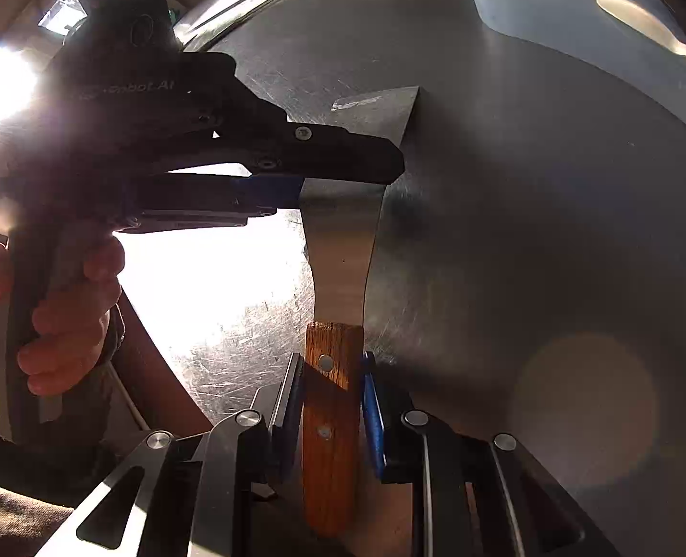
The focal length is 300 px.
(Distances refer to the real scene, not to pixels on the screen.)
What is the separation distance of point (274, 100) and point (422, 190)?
163mm

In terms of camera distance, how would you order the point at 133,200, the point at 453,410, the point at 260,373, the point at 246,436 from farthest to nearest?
1. the point at 260,373
2. the point at 453,410
3. the point at 133,200
4. the point at 246,436

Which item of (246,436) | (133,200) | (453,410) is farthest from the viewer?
(453,410)

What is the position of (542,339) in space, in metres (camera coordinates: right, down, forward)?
(0.102, 0.031, 0.124)

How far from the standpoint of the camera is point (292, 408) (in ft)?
0.298

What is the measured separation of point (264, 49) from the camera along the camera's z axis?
0.798ft

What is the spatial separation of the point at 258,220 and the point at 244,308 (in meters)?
0.065

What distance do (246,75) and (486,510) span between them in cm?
36.8

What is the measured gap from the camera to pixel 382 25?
0.593 ft

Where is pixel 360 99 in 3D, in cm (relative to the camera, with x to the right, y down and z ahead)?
(1.4, -12.8, 18.3)

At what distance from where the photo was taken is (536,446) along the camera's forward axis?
117 millimetres

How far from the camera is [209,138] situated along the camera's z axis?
91mm

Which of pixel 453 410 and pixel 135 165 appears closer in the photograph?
pixel 135 165

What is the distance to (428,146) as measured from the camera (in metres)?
0.160

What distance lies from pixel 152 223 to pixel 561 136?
224 millimetres

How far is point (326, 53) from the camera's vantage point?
0.203m

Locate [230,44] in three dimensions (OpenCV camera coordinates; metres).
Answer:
(-0.143, -0.310, 0.279)

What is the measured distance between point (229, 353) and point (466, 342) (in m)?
0.166

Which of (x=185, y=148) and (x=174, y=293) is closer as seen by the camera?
(x=185, y=148)

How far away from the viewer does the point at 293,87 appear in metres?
0.214

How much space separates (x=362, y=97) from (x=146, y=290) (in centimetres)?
29.0

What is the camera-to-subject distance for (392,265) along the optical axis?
6.49 inches

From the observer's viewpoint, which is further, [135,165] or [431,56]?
[431,56]
